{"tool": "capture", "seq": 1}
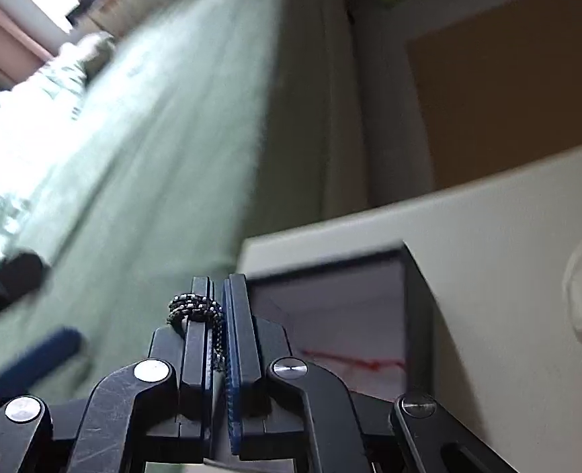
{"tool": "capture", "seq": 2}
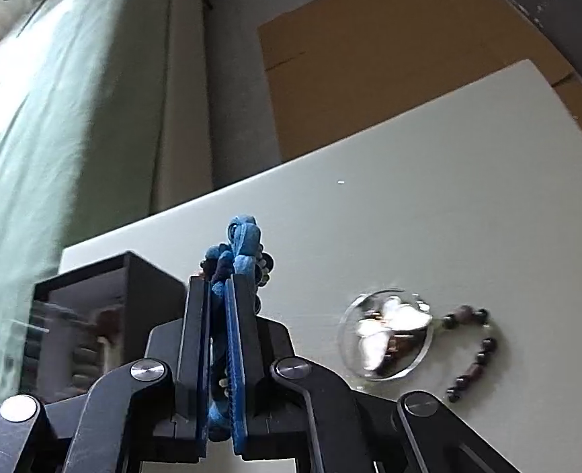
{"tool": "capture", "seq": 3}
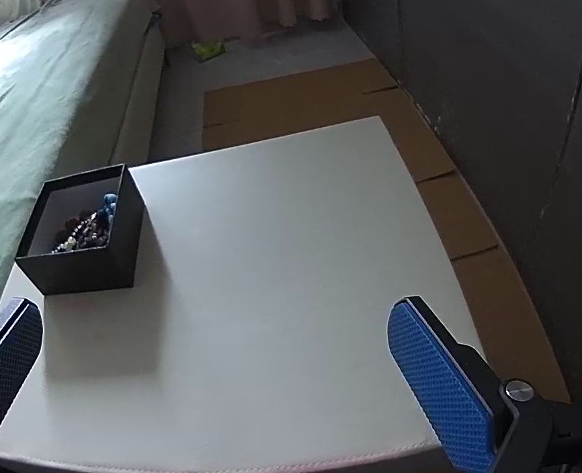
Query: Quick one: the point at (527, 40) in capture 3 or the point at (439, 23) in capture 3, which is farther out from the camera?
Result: The point at (439, 23) in capture 3 is the more distant one.
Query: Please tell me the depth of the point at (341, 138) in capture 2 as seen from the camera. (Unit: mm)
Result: Somewhere near 865 mm.
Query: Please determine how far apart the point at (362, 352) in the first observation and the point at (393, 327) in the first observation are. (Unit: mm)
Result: The distance is about 23 mm.
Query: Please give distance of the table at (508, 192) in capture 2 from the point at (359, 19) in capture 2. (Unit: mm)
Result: roughly 975 mm
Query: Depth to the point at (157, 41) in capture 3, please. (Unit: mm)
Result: It's roughly 1462 mm from the lens.
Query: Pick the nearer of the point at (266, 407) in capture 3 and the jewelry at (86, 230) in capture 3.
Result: The point at (266, 407) in capture 3 is closer.
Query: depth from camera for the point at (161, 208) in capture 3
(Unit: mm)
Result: The camera is 427 mm from the point at (161, 208) in capture 3.
